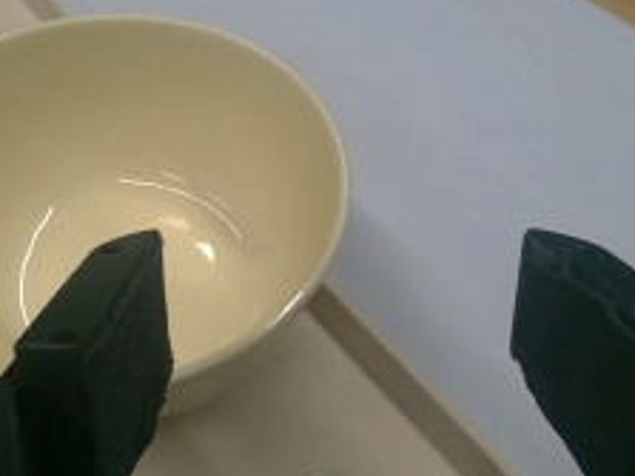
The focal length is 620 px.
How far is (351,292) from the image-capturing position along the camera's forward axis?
21.5cm

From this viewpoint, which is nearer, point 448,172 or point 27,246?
point 27,246

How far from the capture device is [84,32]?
18.1 cm

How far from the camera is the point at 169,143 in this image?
211 mm

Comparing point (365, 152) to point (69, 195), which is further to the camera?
point (365, 152)

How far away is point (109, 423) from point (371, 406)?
0.13 metres

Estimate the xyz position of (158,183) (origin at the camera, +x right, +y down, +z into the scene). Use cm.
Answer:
(-5.8, -2.0, 22.1)

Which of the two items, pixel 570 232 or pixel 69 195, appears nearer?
pixel 69 195

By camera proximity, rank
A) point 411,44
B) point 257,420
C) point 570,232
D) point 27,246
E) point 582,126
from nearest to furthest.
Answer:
point 257,420
point 27,246
point 570,232
point 582,126
point 411,44

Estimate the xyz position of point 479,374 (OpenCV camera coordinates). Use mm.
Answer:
(52, 44, 203)

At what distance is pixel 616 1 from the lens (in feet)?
1.22

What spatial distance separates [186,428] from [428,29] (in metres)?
0.22

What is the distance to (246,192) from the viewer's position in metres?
0.21

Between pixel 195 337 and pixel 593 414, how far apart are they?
138 millimetres

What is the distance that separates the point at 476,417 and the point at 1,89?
0.17 meters

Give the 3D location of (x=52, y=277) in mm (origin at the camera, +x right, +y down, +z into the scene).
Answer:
(-89, 13, 203)

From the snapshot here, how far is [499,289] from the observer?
8.79 inches

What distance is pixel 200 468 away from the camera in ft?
0.57

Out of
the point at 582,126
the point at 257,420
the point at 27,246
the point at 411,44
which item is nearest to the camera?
the point at 257,420

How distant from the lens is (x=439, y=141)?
262 mm

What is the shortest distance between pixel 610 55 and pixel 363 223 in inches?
6.62

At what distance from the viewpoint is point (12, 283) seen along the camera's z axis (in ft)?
0.65

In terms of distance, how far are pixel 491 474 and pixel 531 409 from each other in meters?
0.03
